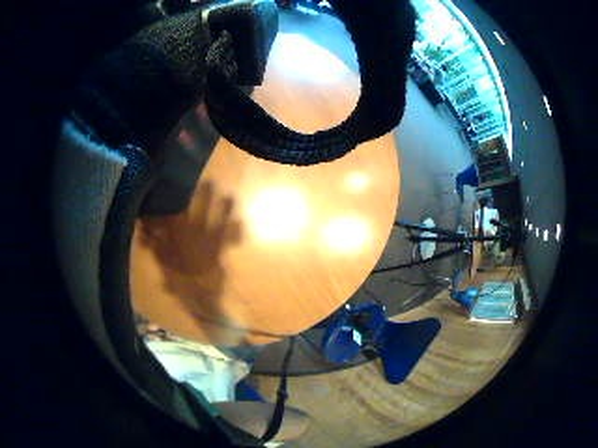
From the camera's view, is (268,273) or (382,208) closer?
(268,273)

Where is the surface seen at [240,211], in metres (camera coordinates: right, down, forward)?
(-0.109, -0.007, 0.230)

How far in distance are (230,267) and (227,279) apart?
23 mm

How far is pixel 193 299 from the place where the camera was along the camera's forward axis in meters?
0.189

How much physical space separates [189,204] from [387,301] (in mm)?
1725

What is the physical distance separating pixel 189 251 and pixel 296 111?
36.1 cm

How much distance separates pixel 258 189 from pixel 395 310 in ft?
6.147

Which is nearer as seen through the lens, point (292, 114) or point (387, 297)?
point (292, 114)

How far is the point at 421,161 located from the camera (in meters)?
1.341

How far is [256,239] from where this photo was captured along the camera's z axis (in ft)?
0.774

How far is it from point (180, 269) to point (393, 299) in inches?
69.32

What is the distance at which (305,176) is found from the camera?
0.271m

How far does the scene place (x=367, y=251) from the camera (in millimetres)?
312

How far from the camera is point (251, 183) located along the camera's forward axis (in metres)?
0.238

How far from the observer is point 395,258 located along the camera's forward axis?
119.3 cm

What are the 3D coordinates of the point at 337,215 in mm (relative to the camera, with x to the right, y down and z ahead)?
(70, 0, 289)

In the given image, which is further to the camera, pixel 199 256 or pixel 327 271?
pixel 327 271

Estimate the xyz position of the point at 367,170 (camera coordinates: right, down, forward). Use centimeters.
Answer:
(16.0, -11.3, 32.6)

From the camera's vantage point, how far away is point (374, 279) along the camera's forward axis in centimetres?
115.3

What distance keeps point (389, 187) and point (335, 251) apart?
243 millimetres

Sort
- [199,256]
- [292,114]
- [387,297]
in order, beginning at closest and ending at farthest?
[199,256] < [292,114] < [387,297]

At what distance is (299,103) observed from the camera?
0.280m

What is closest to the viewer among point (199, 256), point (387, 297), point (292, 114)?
point (199, 256)
